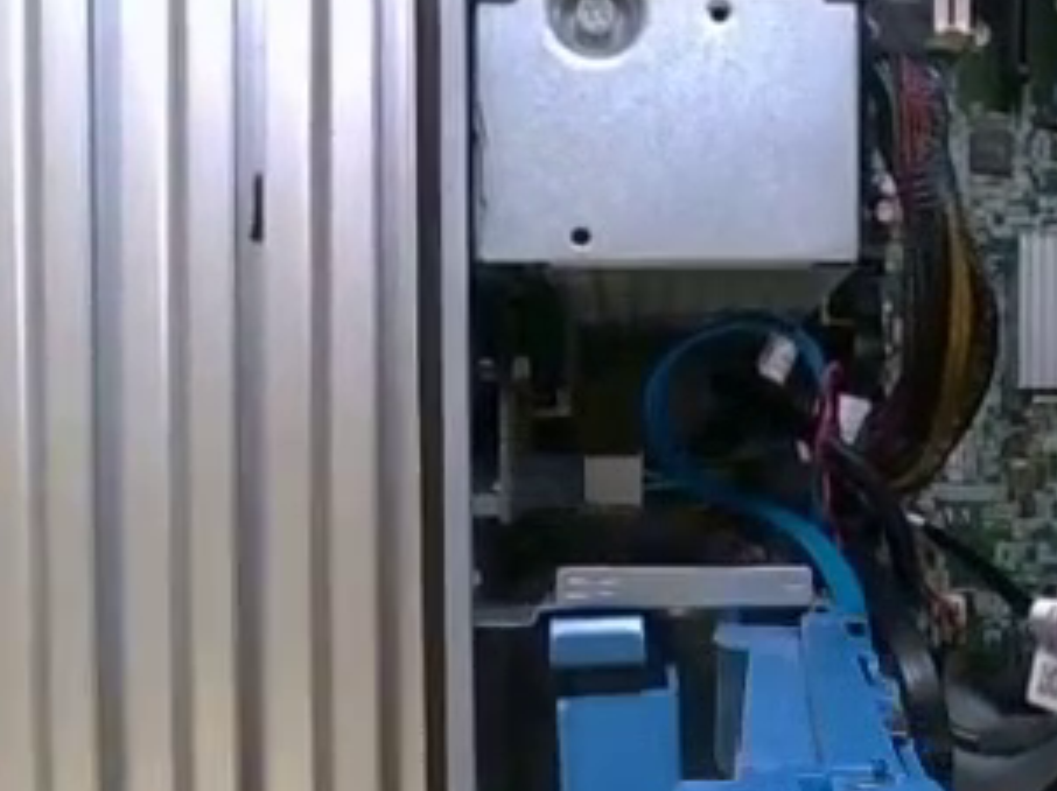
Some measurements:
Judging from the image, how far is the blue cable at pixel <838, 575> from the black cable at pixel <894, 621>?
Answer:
1.7 centimetres or so.
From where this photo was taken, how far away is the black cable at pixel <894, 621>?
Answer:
Around 28.8 centimetres.
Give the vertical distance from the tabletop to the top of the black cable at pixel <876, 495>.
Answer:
It reaches 9.9 centimetres.
